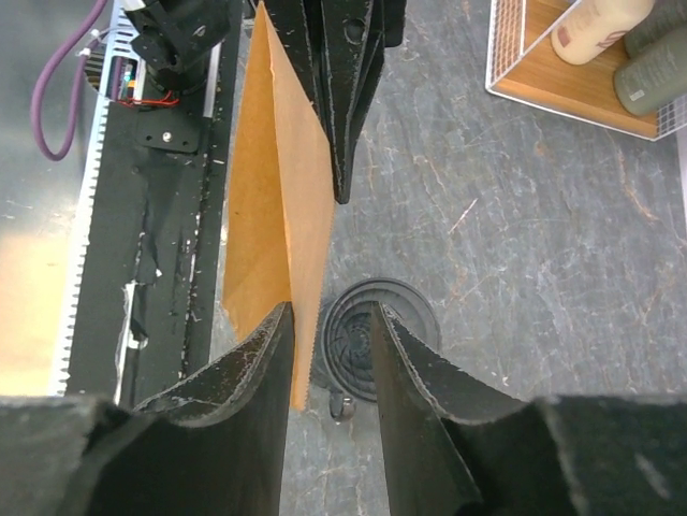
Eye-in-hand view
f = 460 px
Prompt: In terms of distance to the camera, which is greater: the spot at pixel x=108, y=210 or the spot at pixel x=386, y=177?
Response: The spot at pixel x=386, y=177

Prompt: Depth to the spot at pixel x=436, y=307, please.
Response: About 0.592 m

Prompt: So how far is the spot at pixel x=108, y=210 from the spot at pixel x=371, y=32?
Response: About 0.410 m

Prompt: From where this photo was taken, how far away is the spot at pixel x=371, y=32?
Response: About 0.203 m

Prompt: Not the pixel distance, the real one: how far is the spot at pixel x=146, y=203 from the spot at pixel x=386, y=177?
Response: About 0.296 m

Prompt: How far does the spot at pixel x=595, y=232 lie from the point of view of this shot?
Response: About 0.679 m

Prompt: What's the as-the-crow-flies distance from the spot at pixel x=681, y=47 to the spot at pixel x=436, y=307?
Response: About 0.474 m

